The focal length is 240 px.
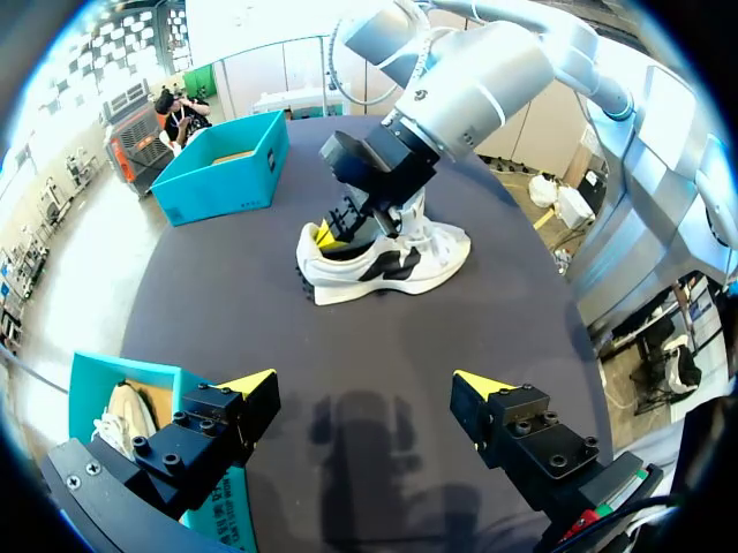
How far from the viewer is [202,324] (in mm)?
349

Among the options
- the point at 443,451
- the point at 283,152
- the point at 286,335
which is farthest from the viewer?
the point at 283,152

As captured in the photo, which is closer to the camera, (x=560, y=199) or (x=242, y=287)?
(x=242, y=287)

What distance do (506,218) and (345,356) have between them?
1.616ft

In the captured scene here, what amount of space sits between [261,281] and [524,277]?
50.1cm

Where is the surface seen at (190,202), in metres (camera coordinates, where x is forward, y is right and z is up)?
(0.448, -0.421, 0.191)

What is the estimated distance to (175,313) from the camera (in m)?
0.356

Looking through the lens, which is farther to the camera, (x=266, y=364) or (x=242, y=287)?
(x=242, y=287)

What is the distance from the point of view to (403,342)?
34.5 cm

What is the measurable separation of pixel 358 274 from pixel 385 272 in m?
0.042

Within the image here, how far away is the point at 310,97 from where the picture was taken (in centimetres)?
144.2

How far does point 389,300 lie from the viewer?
0.386 metres

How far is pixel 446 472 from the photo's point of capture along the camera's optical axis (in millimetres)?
236

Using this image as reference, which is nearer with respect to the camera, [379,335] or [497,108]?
[497,108]

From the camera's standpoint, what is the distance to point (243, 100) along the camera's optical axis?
175.1 centimetres

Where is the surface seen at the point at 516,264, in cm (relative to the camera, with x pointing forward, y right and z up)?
(43.4, 30.6, 3.6)

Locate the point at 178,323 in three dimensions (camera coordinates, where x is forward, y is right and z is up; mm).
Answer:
(347, -349, -76)

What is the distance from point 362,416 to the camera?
0.285m

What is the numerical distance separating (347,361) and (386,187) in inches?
9.16

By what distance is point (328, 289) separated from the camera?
0.377 metres

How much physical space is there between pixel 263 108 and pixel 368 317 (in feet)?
6.539

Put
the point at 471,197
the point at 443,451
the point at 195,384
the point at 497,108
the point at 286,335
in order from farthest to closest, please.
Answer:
the point at 471,197, the point at 286,335, the point at 443,451, the point at 195,384, the point at 497,108

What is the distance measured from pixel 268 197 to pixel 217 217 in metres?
0.145
